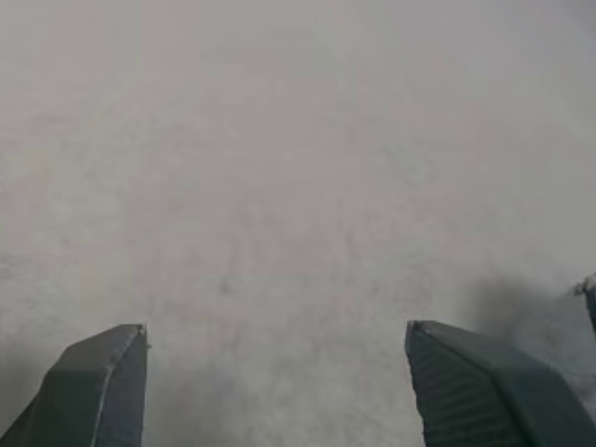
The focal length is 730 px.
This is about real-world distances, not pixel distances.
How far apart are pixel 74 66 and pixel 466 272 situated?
13.2cm

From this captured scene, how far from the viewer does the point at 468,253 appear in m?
0.240

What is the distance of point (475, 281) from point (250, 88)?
0.091 metres

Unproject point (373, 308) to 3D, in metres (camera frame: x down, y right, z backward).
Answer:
(0.022, 0.019, -0.188)

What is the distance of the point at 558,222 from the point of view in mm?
304

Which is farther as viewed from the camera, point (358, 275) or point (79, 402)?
point (358, 275)

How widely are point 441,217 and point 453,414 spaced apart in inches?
6.18

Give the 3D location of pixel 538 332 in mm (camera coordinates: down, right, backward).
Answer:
(30, 65, -204)

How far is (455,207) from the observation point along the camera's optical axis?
0.840ft

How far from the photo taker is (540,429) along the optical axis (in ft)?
0.234

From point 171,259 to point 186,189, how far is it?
0.080 feet

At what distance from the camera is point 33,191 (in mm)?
144

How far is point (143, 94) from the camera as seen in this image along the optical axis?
0.189m

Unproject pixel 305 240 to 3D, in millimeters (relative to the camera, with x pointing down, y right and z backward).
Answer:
(5, 2, -191)

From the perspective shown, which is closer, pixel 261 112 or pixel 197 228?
pixel 197 228

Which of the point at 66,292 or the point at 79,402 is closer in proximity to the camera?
the point at 79,402

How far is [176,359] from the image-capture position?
13.8 centimetres

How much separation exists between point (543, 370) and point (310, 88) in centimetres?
18.1

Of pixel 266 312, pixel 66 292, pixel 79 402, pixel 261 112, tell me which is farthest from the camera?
pixel 261 112

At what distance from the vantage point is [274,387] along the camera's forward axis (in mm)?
148

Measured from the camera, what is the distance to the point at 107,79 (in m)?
0.184

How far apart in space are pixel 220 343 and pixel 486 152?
192 mm

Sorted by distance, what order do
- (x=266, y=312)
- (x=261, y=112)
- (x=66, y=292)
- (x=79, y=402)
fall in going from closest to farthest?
(x=79, y=402)
(x=66, y=292)
(x=266, y=312)
(x=261, y=112)
